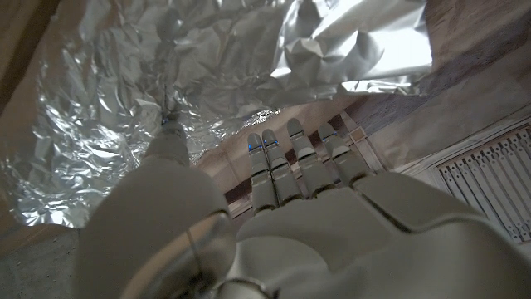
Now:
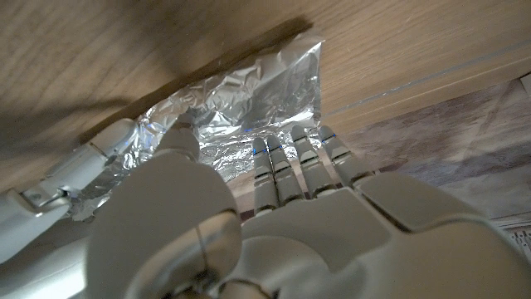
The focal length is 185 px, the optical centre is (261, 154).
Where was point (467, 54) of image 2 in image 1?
out of view
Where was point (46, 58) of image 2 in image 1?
out of view
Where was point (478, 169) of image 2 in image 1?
[455, 75]
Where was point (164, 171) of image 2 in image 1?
moved
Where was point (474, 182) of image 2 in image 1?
[454, 92]
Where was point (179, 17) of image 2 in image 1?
out of view
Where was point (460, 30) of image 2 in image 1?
out of view
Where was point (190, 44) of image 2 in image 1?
out of view
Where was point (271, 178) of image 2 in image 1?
moved
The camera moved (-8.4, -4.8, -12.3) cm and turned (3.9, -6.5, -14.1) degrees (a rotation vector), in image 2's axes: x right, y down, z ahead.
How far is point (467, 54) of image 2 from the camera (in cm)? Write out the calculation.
Match in image 1: out of view, so can't triangulate
Depth ≈ 24.1 cm
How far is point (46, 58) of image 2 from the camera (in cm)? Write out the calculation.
Match in image 1: out of view, so can't triangulate
Depth ≈ 10.7 cm
